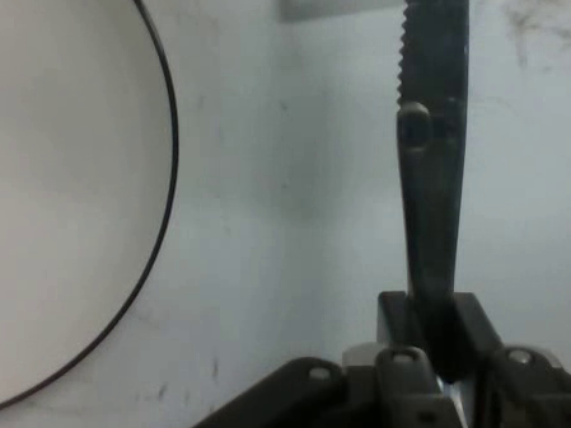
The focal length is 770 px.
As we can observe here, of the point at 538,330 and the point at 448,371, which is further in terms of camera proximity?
the point at 538,330

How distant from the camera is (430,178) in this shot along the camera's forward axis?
0.546 ft

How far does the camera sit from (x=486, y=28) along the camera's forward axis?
0.270 metres

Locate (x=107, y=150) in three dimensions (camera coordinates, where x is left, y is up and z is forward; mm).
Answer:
(61, 22, 267)

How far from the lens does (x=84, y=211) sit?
0.882 ft

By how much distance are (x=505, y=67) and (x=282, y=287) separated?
0.366 ft

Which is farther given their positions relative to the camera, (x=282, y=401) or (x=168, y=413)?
(x=168, y=413)

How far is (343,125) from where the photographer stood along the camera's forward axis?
0.272 meters

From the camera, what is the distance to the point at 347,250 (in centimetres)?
27.7

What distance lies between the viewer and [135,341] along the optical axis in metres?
0.277

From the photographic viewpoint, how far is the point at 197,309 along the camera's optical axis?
277 mm

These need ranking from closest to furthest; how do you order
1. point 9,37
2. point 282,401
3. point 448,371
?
point 282,401
point 448,371
point 9,37

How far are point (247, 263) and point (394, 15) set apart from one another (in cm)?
10.2

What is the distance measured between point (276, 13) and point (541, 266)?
0.433ft

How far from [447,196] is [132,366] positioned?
15.4 centimetres

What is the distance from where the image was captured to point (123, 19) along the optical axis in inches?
10.25

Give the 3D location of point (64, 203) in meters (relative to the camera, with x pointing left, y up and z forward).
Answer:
(0.076, 0.004, 0.268)

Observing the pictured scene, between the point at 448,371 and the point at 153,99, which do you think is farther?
the point at 153,99

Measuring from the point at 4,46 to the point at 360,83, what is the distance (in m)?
0.121

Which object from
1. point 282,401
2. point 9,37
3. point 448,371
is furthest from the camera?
point 9,37

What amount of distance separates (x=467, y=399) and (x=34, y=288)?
0.171m

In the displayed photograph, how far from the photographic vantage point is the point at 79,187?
0.879ft

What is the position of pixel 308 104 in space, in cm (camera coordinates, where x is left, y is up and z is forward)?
(-0.8, 3.9, 27.1)
